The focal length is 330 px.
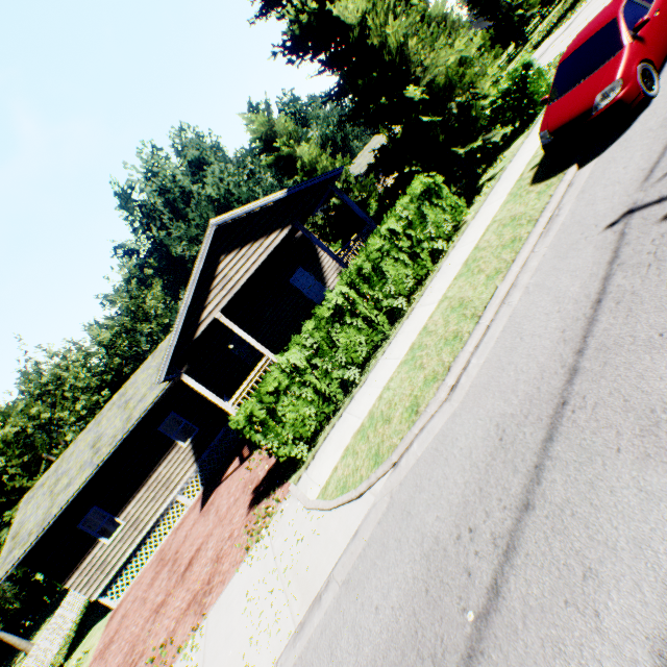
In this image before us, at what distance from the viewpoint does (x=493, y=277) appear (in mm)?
6859

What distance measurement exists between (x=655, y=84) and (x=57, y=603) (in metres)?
62.8

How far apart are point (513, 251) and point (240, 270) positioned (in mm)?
9563

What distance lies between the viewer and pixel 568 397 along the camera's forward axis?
3.84 m

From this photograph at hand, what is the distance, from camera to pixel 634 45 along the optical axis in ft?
21.6

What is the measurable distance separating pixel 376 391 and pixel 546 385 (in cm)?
400

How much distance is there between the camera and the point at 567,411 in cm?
374

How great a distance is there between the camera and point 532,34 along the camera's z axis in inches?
1299

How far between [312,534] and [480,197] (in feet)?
37.2

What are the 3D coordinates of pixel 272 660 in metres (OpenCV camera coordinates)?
(-0.88, 4.71, 4.80)

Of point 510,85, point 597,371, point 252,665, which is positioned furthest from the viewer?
point 510,85

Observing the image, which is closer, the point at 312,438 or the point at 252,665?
the point at 252,665

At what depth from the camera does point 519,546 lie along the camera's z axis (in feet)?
10.5

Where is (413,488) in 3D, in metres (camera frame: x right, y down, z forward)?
(1.16, 2.25, 4.84)

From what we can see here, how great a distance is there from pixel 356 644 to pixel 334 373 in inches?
225

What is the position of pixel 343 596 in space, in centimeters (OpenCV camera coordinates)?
(13, 359, 455)

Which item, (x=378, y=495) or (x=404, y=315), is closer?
(x=378, y=495)

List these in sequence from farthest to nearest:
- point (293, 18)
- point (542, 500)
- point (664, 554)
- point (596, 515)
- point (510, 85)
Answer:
point (510, 85) > point (293, 18) > point (542, 500) > point (596, 515) > point (664, 554)

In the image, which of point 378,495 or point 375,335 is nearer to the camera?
point 378,495

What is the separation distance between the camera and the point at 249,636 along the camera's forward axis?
559cm

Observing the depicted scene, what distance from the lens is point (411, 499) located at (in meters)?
4.73

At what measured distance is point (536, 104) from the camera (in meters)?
12.2

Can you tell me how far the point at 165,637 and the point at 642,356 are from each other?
11.7m
